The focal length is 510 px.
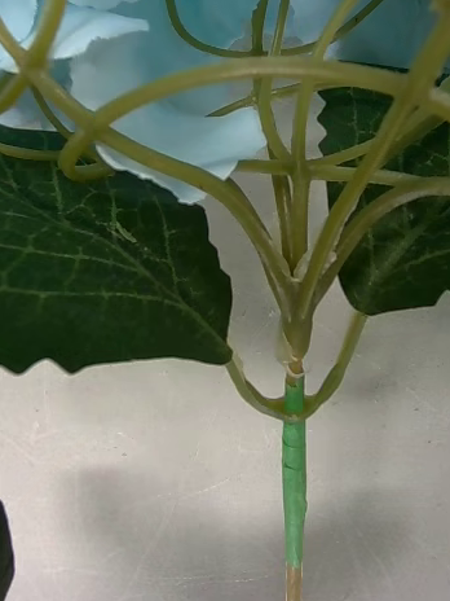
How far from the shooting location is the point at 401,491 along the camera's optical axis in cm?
12.6

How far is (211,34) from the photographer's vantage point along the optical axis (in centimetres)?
9.5

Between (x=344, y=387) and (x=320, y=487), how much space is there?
2.7cm

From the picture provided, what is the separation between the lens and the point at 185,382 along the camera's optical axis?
12.4 centimetres

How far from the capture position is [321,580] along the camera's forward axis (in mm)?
135

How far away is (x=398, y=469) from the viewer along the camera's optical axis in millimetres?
125

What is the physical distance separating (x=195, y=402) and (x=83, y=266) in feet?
0.223

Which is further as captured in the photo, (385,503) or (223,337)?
(385,503)

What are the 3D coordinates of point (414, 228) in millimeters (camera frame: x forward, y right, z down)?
(77, 29, -11)

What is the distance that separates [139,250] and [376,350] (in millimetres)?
66

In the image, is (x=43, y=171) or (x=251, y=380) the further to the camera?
(x=251, y=380)

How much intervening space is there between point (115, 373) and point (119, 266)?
6.1 centimetres

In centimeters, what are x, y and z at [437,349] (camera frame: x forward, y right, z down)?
(11.6, 4.9, 1.1)

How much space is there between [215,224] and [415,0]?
0.200 feet

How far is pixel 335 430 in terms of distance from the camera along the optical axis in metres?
0.124

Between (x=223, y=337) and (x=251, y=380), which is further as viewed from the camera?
(x=251, y=380)

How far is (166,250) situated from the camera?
8.0cm

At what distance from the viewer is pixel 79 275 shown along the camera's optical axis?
0.063 m

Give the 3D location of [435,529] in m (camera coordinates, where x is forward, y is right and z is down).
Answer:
(0.128, 0.052, 0.057)

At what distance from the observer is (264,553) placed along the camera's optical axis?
13.4cm
